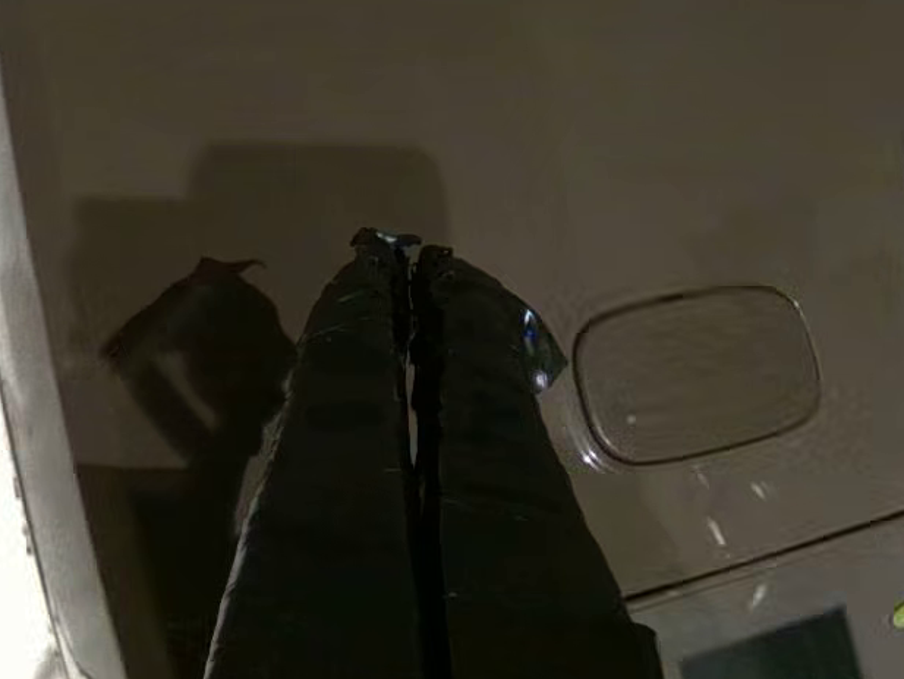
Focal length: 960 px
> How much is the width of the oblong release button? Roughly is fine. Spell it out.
three centimetres
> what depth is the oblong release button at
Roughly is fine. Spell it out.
eighteen centimetres
